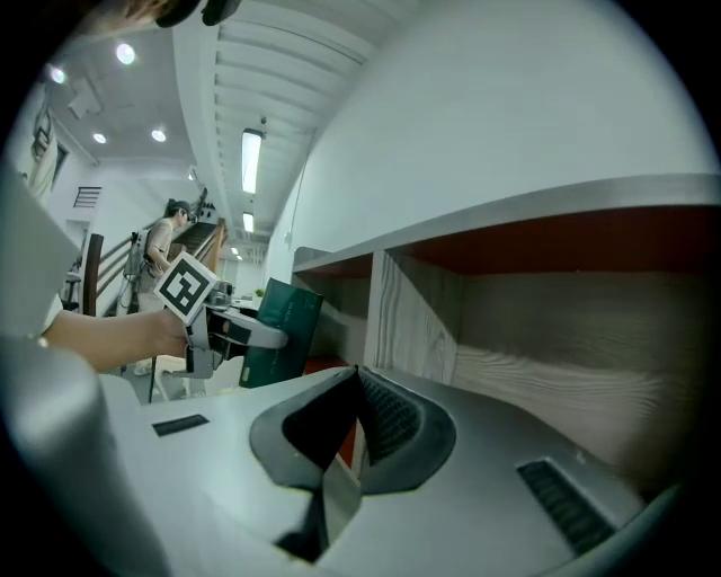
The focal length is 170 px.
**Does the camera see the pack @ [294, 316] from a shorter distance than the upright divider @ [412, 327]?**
no

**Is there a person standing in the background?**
Yes

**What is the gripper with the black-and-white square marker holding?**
A dark green box-like object

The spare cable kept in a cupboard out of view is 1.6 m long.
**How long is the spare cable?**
1.6 m

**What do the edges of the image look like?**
Dark and rounded, like a fisheye view

